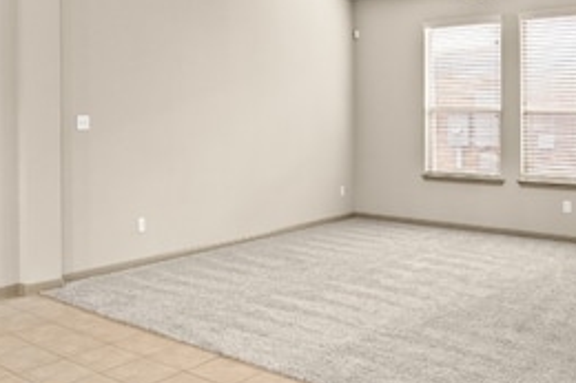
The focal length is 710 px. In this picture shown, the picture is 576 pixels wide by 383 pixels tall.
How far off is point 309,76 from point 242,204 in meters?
1.82

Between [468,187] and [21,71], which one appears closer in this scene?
[21,71]

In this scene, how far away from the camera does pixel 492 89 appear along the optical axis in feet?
26.2

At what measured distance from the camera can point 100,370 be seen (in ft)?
12.5

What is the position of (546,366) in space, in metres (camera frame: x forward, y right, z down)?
(4.09, 1.33, 0.90)

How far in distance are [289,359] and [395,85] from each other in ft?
17.2

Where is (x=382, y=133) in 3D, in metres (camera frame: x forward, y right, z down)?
(8.84, 1.11, -0.73)

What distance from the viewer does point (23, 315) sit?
469 centimetres

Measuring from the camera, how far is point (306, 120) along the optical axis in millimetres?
8151

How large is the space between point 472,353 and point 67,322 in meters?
2.47

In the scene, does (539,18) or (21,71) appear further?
(539,18)

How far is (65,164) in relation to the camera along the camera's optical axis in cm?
546

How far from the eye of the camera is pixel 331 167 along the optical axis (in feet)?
28.4

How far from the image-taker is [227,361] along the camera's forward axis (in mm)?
4041

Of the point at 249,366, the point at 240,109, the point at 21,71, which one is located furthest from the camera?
the point at 240,109

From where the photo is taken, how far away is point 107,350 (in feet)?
13.5

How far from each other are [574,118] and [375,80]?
2.28 m

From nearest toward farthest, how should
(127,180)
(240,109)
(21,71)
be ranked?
(21,71) → (127,180) → (240,109)

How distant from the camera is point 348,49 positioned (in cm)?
883

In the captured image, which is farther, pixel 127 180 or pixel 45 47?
pixel 127 180

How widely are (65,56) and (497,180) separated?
491 centimetres

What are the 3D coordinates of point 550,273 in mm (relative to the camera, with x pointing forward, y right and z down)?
(6283, 2118, 640)

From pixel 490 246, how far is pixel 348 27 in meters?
3.17
